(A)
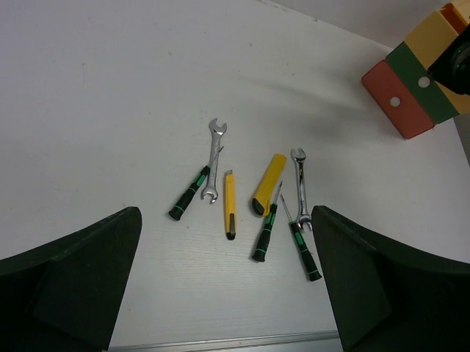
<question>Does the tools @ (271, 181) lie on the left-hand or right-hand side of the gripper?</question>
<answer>right</answer>
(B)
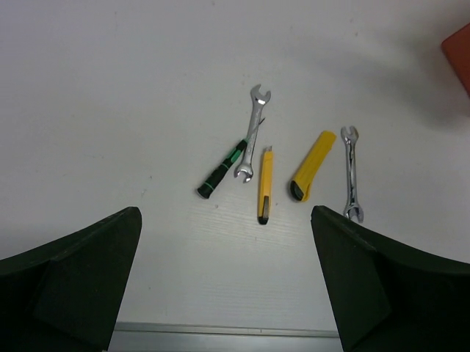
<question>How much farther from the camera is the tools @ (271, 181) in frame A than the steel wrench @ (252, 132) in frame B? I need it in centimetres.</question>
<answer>7.2cm</answer>
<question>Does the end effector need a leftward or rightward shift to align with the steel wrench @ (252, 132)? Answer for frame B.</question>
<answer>right</answer>
